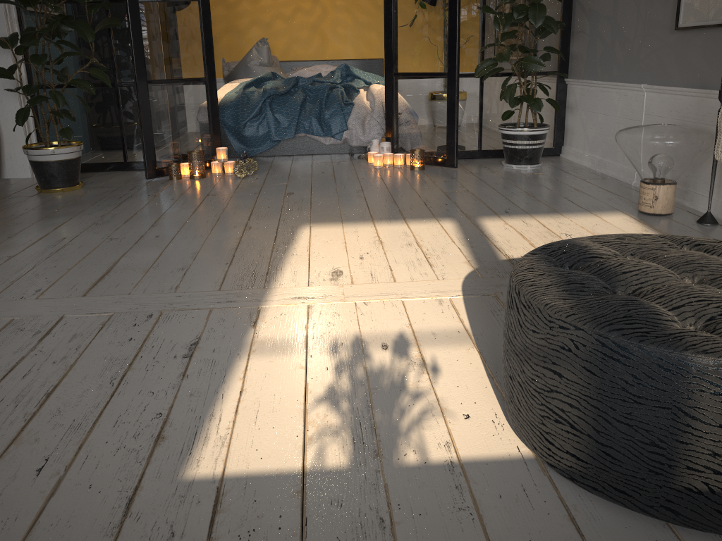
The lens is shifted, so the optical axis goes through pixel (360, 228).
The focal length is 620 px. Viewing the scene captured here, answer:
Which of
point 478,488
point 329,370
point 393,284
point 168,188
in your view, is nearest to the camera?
point 478,488

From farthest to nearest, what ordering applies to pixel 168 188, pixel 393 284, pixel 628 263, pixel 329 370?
pixel 168 188, pixel 393 284, pixel 329 370, pixel 628 263

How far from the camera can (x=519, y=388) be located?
4.07ft

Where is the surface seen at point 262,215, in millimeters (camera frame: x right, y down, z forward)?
(-516, -67, 3271)

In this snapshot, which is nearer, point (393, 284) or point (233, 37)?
point (393, 284)

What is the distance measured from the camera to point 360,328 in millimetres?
1872

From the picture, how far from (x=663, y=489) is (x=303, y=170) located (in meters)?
3.74

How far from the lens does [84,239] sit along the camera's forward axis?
291cm

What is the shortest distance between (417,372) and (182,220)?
6.42 feet

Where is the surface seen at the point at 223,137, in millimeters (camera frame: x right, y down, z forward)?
(-1148, -752, 5197)

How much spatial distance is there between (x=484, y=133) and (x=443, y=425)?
147 inches

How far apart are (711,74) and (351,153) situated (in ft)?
9.04

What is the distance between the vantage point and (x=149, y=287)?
2.25 m

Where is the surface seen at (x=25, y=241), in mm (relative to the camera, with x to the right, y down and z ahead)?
(-1555, 62, 2888)

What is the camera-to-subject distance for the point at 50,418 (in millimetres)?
1433

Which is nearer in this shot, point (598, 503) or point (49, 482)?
point (598, 503)

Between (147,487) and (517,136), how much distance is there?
3.65 m

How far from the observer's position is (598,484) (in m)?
1.10

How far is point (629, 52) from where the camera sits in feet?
12.5

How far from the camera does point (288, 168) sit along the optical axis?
184 inches

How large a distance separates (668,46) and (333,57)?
173 inches

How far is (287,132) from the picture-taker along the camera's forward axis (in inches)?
199

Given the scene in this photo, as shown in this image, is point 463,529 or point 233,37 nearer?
point 463,529
